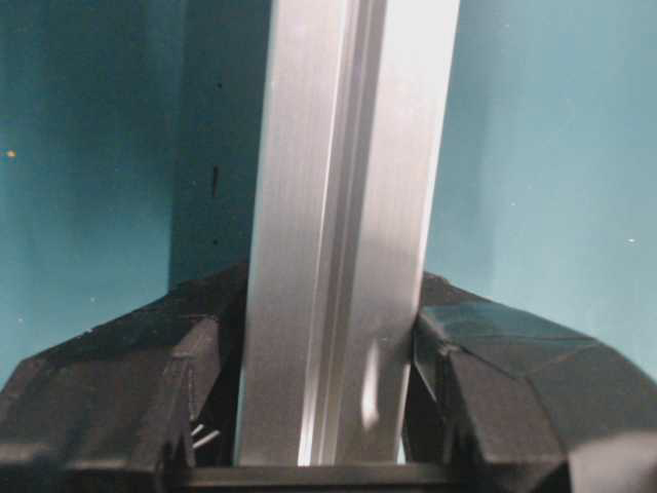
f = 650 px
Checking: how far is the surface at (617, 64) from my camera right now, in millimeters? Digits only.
172

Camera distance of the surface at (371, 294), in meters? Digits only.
0.114

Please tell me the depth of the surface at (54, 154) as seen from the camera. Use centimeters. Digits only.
17.0

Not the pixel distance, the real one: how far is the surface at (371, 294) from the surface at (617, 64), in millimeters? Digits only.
107

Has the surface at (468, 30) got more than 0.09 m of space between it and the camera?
yes

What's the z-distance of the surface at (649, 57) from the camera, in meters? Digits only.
0.172

